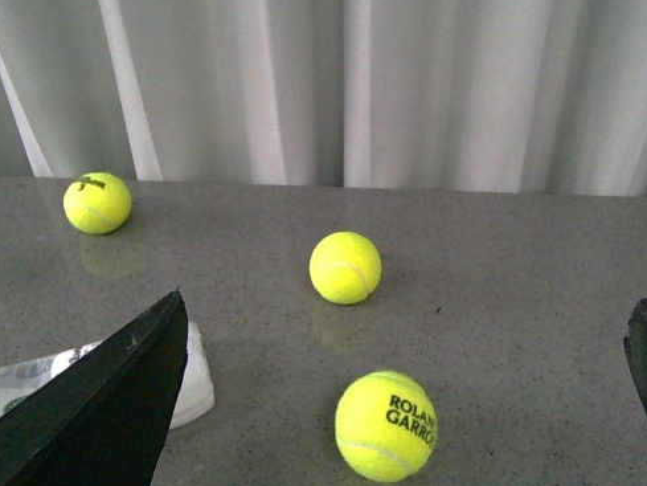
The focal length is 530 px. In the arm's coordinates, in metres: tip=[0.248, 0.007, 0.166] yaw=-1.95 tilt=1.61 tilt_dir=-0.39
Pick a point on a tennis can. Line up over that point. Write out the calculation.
Tennis can: at (11, 388)
Going straight down, the gripper lands: below the image
Error right in the image ≈ -0.256 m
Error up in the image ≈ 0.182 m
Image right, in the arm's axes = (cos(yaw), sin(yaw)) = (cos(-1.95), sin(-1.95)) = (-0.370, -0.929)
Image up, in the arm's axes = (-sin(yaw), cos(yaw)) = (0.929, -0.370)
Move = error right × image right + error up × image up = -0.256 × (-0.370, -0.929) + 0.182 × (0.929, -0.370) = (0.264, 0.170) m
Target = tip + move = (0.248, 0.007) + (0.264, 0.170) = (0.512, 0.177) m
Distance to move = √(0.264² + 0.170²) = 0.314 m
Lined up to begin with (within 0.02 m)? 0.314 ≥ 0.02, so no
